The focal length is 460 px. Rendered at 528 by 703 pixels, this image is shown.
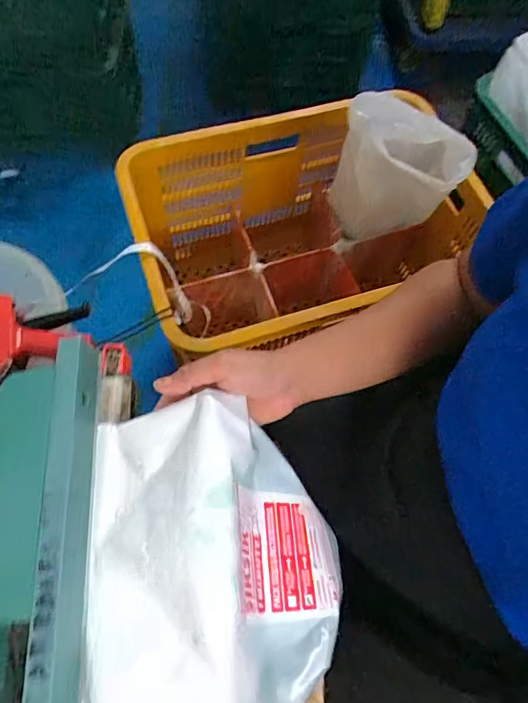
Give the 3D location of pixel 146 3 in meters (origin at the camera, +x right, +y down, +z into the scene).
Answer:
(-0.101, -0.301, 0.401)

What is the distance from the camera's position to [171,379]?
14.98 inches

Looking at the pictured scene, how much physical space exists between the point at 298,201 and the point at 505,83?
15.32 inches

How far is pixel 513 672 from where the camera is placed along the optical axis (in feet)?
1.203

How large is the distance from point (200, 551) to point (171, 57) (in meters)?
0.520

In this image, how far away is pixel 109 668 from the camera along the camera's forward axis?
0.287 metres

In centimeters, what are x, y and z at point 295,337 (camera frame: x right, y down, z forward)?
(4.4, -1.9, 65.0)

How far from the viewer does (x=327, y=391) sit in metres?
0.413

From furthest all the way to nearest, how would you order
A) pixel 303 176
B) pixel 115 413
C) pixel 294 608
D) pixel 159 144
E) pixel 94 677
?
1. pixel 303 176
2. pixel 159 144
3. pixel 115 413
4. pixel 294 608
5. pixel 94 677

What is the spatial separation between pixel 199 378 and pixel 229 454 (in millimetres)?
66

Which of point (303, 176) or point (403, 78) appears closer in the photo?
point (303, 176)

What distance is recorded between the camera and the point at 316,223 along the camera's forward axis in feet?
3.206

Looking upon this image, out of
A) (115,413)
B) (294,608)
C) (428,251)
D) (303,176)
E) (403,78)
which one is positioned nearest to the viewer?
(294,608)

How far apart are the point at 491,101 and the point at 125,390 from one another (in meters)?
0.762

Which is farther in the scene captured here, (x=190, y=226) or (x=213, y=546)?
(x=190, y=226)

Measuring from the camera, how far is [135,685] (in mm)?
276

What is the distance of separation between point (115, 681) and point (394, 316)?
339 mm

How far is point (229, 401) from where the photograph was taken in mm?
387

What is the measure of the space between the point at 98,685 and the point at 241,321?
68.9 centimetres

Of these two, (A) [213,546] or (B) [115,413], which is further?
(B) [115,413]

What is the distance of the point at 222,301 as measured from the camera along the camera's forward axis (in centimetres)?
84.0

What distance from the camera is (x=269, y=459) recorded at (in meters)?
0.415

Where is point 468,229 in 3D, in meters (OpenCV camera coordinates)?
(0.334, -0.199, 0.760)
